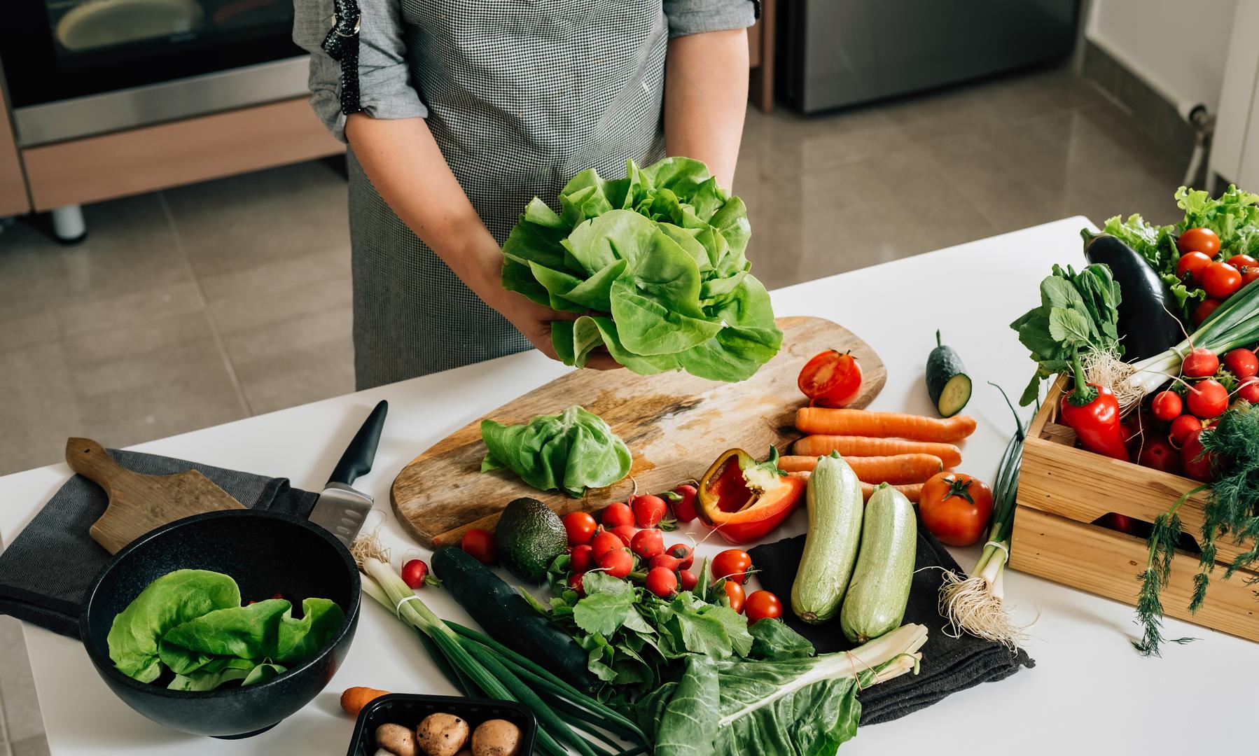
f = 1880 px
camera range to the carrot at [884, 424] - 2.12 m
the black bowl at [258, 577] physical width - 0.27 m
the lettuce held in hands at [646, 273] ↔ the carrot at [884, 424] distance - 0.36 m
approx. length of the carrot at [884, 424] - 0.20 m
depth to the black bowl at [258, 577] - 1.86 m
the lettuce held in hands depth - 1.95 m
the carrot at [884, 424] grip opening - 0.03 m
breadth of the lettuce held in hands - 0.30 m
